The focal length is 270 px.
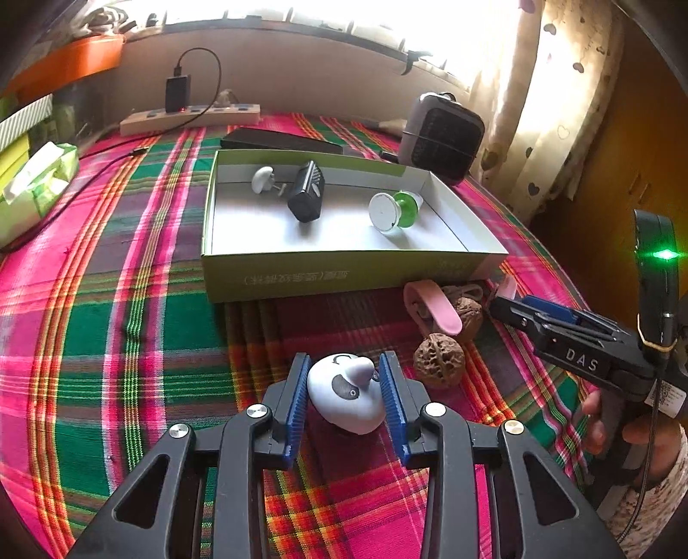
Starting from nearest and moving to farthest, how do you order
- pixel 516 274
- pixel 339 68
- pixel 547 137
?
pixel 516 274
pixel 339 68
pixel 547 137

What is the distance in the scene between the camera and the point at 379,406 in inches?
4.10

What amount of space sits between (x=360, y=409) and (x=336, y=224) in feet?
0.52

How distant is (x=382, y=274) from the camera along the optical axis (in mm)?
163

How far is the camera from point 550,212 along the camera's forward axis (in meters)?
0.79

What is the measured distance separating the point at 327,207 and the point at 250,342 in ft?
0.48

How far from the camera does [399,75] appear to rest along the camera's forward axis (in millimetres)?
477

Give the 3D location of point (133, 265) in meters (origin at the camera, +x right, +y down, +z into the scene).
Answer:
(-0.142, -0.018, 0.137)

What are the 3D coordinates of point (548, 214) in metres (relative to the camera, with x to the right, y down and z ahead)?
(0.827, -0.314, 0.797)

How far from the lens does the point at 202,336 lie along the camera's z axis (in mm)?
125

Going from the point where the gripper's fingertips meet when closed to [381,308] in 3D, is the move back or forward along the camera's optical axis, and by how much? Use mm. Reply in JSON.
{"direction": "forward", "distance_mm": 41}

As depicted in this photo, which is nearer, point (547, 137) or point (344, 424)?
point (344, 424)

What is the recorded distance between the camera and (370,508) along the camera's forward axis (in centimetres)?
9.1

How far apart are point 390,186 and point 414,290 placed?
17.1 centimetres

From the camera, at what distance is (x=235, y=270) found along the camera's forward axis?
123 mm

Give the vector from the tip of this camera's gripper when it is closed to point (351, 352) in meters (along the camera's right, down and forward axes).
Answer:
(0.005, -0.001, 0.014)

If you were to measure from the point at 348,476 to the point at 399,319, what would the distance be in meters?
0.10

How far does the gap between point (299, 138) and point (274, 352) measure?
0.31 metres

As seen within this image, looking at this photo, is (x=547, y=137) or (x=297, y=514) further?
(x=547, y=137)

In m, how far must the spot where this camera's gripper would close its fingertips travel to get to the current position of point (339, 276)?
0.05

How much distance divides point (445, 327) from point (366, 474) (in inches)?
3.57

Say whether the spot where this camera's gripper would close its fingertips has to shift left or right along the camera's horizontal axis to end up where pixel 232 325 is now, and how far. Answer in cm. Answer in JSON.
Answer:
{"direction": "left", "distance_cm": 6.0}

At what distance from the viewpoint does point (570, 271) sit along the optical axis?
749 mm

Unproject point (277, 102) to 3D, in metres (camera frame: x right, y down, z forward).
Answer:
(-0.145, -0.415, 0.459)

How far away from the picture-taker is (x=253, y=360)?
0.414ft

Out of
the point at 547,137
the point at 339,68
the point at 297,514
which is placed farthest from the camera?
the point at 547,137
